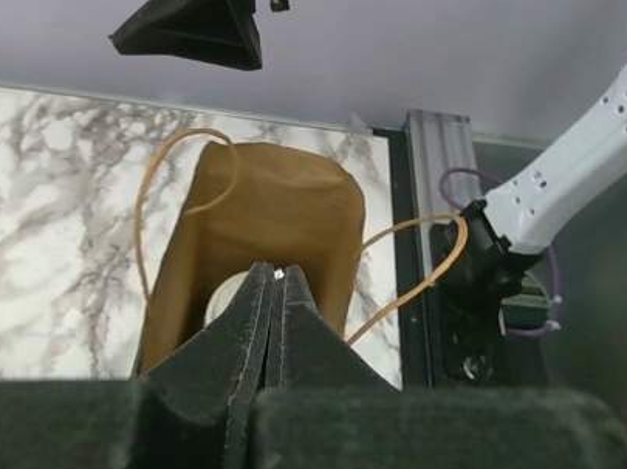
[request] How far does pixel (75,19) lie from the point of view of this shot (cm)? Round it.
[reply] 76 centimetres
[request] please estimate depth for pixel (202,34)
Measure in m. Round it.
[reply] 0.30 metres
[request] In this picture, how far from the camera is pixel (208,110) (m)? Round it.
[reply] 0.87 metres
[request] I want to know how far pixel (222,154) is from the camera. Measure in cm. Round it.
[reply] 44 centimetres
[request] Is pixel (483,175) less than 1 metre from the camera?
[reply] Yes
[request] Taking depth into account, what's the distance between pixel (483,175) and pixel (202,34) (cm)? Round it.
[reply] 61 centimetres
